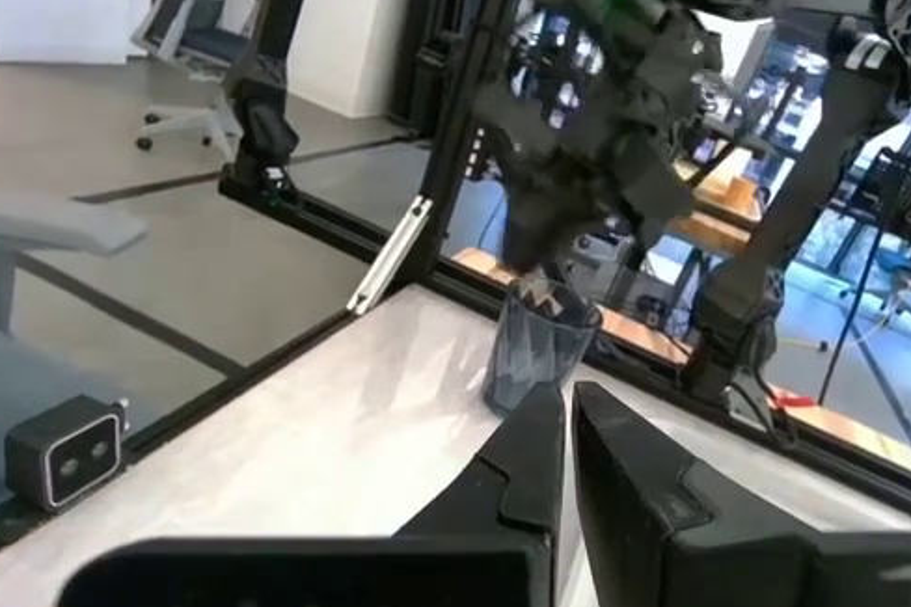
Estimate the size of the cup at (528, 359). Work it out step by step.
Physical size ≈ 13.4 cm
Edges: (501, 413), (566, 284)
Size in pixels = √((566 - 501)² + (413 - 284)²) = 144 px
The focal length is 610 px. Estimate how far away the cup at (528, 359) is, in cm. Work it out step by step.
Distance = focal length · physical size / size in pixels = 610 · 13.4 / 144 = 56.8 cm
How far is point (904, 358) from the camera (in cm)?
397.2
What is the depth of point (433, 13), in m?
4.45
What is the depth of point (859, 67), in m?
0.53
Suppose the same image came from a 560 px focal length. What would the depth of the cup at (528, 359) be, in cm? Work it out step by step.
Distance = focal length · physical size / size in pixels = 560 · 13.4 / 144 = 52.1 cm
